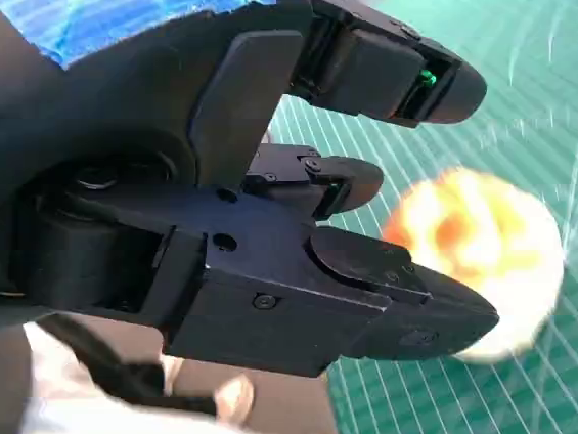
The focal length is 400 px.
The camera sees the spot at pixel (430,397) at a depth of 6.5 inches.
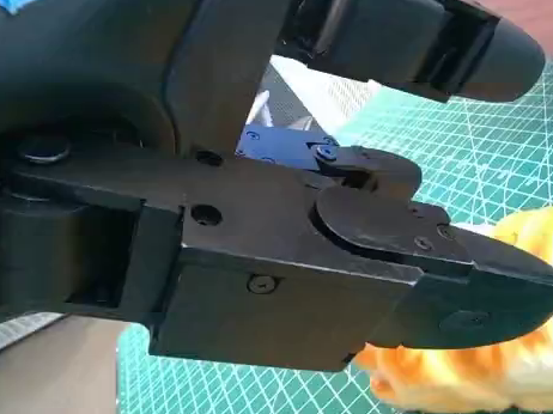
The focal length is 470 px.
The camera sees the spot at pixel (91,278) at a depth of 2.6 inches.
